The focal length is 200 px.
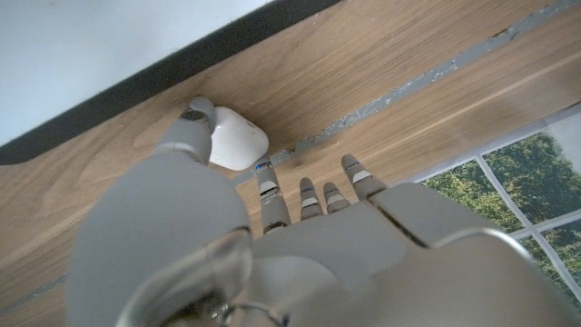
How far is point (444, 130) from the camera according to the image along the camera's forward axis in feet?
0.801

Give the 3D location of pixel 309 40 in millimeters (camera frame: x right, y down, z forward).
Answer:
(13, -66, 113)

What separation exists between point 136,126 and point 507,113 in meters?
0.397

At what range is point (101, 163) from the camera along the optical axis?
0.139 metres

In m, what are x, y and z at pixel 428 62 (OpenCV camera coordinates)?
(0.107, -0.074, 0.152)

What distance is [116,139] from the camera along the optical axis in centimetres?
12.7

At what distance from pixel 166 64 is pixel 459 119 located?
0.966 ft

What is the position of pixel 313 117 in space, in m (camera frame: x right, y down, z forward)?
(0.022, -0.038, 0.164)

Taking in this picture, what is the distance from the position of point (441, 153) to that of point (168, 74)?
352 millimetres

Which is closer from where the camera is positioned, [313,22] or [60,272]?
[313,22]

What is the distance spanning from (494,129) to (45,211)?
0.506m

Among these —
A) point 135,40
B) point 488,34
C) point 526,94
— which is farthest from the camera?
point 526,94

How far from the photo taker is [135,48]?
0.299 ft

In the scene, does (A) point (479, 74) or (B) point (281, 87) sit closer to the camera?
(B) point (281, 87)

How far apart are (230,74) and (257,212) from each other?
192 millimetres

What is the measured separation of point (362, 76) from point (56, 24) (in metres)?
0.158

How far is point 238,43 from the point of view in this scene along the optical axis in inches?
4.06

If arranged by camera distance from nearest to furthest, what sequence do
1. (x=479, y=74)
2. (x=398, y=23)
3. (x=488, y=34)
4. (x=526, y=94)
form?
(x=398, y=23), (x=488, y=34), (x=479, y=74), (x=526, y=94)

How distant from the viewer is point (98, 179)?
0.149 m

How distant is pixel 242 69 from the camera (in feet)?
0.378

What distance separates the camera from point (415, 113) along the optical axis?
202mm

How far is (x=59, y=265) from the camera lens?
23.7 cm

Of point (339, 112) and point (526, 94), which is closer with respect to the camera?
point (339, 112)
